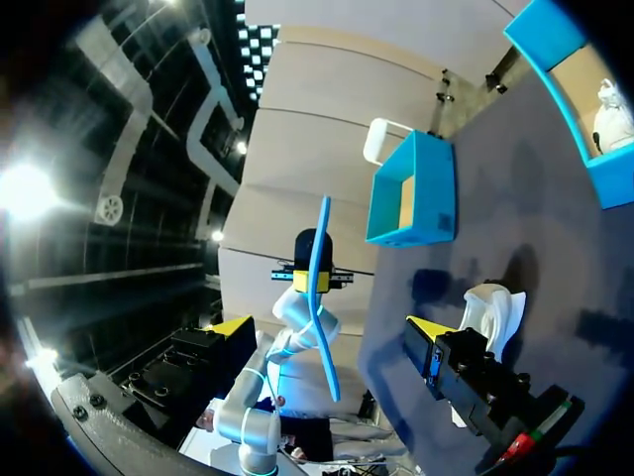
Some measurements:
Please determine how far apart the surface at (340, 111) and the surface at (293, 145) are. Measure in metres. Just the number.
0.58
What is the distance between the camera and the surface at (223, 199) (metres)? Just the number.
5.54
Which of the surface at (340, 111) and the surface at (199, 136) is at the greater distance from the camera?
surface at (199, 136)
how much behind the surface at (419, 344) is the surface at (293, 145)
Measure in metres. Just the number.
1.76
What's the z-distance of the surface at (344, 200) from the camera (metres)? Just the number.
2.06
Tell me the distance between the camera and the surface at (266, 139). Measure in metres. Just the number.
1.80
